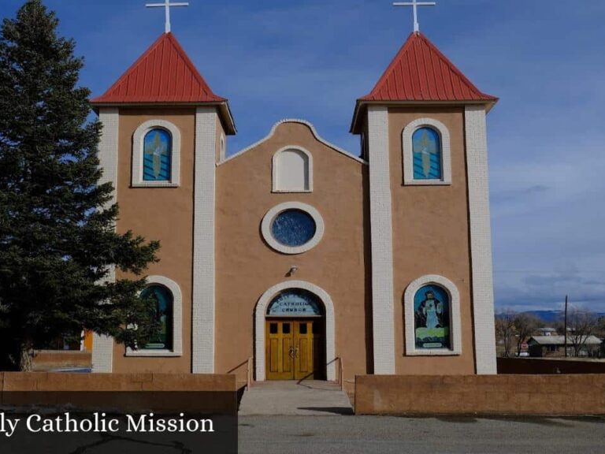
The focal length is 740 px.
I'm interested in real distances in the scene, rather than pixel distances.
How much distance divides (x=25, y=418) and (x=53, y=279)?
11.3ft

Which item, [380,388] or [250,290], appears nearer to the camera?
[380,388]

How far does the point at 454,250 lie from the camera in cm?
2134

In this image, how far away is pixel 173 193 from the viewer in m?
21.5

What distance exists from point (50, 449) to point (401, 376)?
7210mm

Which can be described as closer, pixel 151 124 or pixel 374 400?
pixel 374 400

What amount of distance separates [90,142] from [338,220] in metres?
7.28

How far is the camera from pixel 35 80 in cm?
1863

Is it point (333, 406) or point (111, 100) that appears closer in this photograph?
point (333, 406)

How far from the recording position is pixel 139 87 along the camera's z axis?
73.0 ft

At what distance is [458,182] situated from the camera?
71.4 feet

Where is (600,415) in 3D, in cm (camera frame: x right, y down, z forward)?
(605, 384, 1544)

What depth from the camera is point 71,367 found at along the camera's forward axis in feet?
136

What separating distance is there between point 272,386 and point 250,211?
17.0ft

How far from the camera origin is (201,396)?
1549 centimetres

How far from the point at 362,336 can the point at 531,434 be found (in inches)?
318

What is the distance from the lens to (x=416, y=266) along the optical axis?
835 inches

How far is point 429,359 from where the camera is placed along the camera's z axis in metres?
20.7

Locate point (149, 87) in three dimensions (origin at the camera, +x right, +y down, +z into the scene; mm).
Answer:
(-4632, -4231, 22254)

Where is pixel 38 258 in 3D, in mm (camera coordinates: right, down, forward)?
(-6165, 729, 17087)

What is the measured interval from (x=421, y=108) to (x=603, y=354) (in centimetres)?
5753
